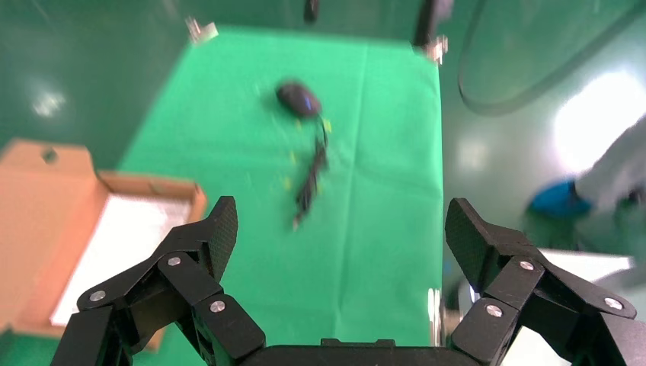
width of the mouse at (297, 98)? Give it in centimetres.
About 5.3cm, judging by the image.
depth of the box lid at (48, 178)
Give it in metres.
Depth: 0.534m.
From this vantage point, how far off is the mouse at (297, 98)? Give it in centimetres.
Looks like 62.0cm.
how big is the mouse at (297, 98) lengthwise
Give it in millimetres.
Estimated 93mm.
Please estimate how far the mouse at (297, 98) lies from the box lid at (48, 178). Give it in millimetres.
435mm or so.
